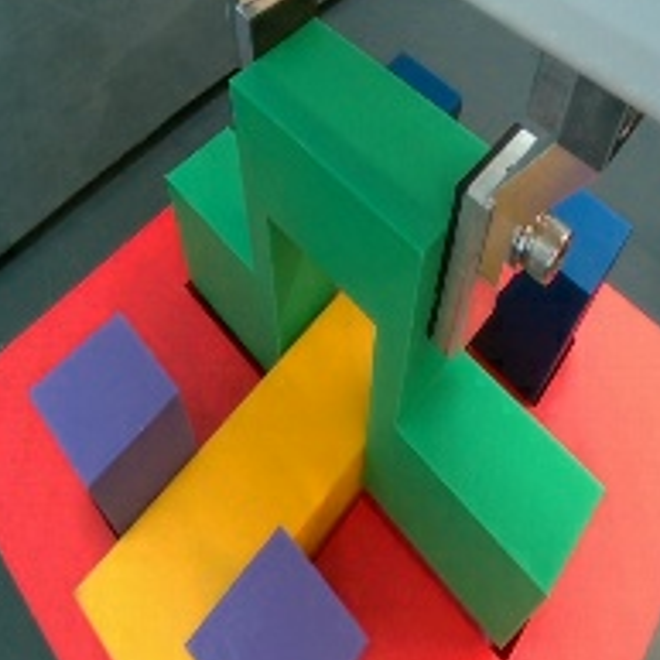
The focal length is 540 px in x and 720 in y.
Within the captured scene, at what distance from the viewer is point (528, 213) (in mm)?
103

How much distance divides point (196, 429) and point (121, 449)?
0.064m

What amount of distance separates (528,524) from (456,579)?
1.43 inches

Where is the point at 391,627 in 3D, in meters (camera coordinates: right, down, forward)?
(0.020, 0.073, 0.174)

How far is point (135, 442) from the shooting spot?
0.141 meters

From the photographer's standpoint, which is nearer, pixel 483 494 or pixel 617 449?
pixel 483 494

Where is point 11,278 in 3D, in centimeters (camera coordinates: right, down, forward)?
(-17.8, -2.2, 29.8)

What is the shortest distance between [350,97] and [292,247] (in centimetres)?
4.9

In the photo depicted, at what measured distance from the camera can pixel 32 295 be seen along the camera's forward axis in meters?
0.293

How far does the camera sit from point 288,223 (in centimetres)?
14.6

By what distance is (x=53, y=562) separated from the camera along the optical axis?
0.179 metres

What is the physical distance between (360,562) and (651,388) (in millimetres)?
130

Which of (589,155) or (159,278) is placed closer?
(589,155)

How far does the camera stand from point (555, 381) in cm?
21.5

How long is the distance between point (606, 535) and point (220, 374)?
0.149 metres

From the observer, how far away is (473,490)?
14.4cm

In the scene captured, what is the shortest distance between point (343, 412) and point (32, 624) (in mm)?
155

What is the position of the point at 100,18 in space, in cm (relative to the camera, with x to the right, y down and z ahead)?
(-13.6, -13.9, 31.7)

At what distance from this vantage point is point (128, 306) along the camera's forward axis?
8.87 inches

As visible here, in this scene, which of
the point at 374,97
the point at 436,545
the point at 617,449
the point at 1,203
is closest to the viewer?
the point at 374,97

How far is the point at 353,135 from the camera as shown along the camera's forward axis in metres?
0.125

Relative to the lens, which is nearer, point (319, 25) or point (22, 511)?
point (319, 25)

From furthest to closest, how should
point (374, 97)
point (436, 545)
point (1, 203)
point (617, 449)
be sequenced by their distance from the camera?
point (1, 203) > point (617, 449) > point (436, 545) > point (374, 97)
